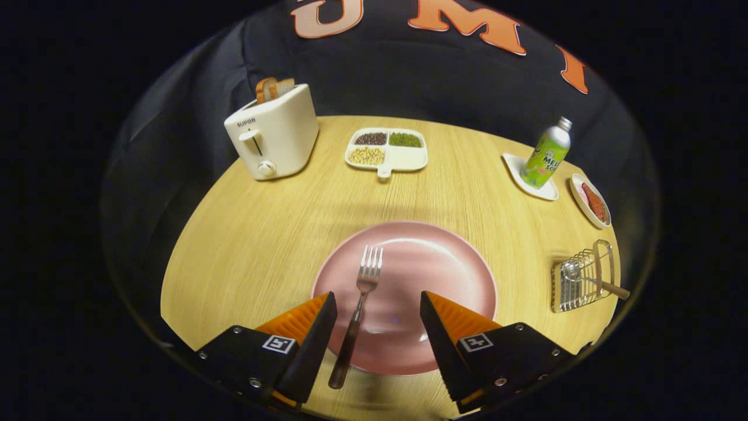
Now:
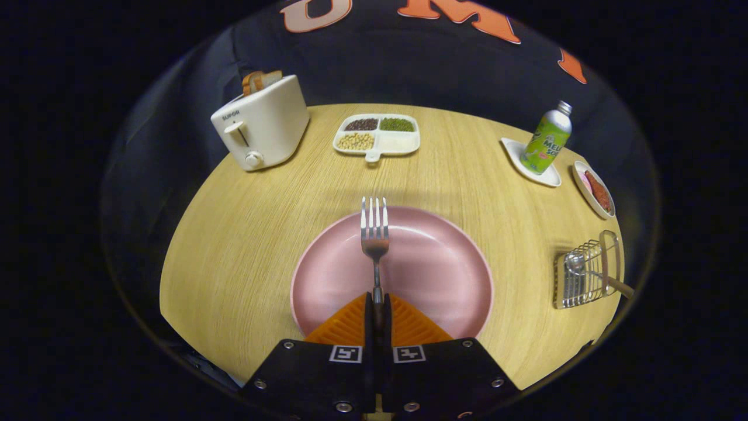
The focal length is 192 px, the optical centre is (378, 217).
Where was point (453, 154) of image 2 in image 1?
[458, 169]
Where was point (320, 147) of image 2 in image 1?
[331, 160]
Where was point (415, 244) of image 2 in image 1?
[423, 258]
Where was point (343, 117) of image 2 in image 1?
[353, 130]
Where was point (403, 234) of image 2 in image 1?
[413, 249]
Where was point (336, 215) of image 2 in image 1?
[350, 228]
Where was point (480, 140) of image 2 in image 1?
[483, 156]
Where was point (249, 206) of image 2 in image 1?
[261, 215]
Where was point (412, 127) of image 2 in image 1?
[420, 143]
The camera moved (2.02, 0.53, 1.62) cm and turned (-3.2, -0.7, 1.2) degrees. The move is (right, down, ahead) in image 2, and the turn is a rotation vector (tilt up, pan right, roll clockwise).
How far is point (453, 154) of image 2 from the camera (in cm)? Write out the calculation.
In image 1: (458, 169)
Lens distortion: too large to triangulate
Depth by eye ≈ 32.1 cm
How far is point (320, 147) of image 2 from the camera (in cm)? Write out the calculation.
In image 1: (331, 160)
Lens distortion: too large to triangulate
Depth by eye ≈ 34.5 cm
